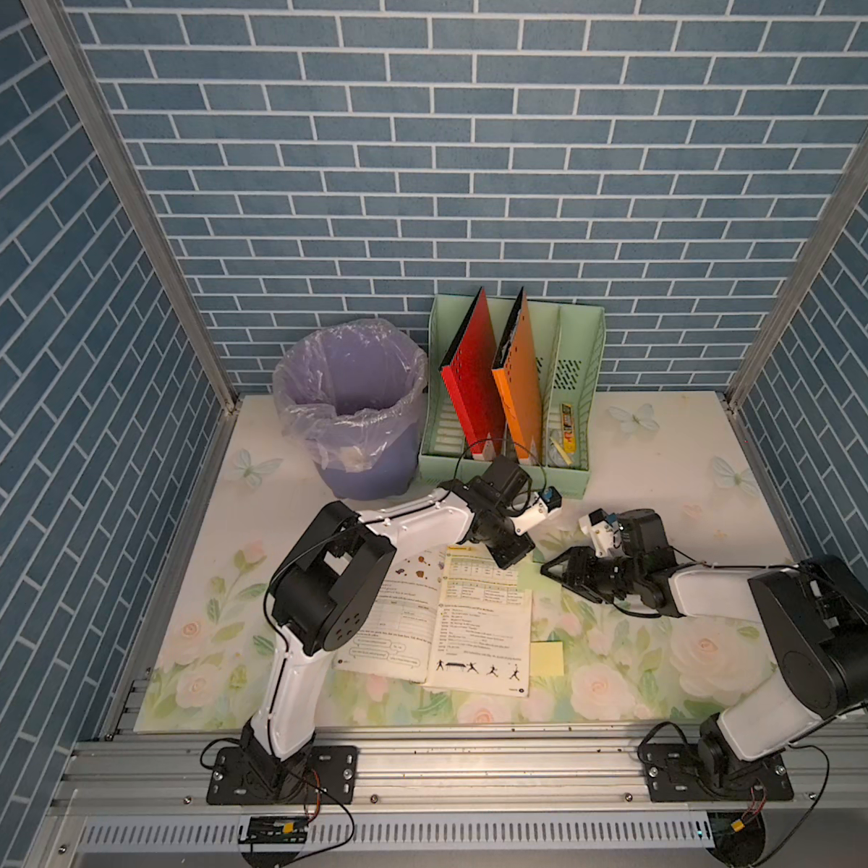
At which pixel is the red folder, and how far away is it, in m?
(472, 374), 0.873 m
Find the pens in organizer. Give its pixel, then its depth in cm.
(568, 445), 112.9 cm
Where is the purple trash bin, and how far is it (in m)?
(350, 396), 1.040 m
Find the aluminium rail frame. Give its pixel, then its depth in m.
(477, 793), 0.741 m
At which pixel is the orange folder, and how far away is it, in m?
(514, 366), 0.879 m
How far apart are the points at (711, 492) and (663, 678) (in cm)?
40.6
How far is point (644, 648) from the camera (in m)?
0.871
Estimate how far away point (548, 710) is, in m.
0.814
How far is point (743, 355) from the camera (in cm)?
119.2
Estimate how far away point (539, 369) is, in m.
1.140
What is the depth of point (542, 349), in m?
1.103
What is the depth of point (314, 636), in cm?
52.7
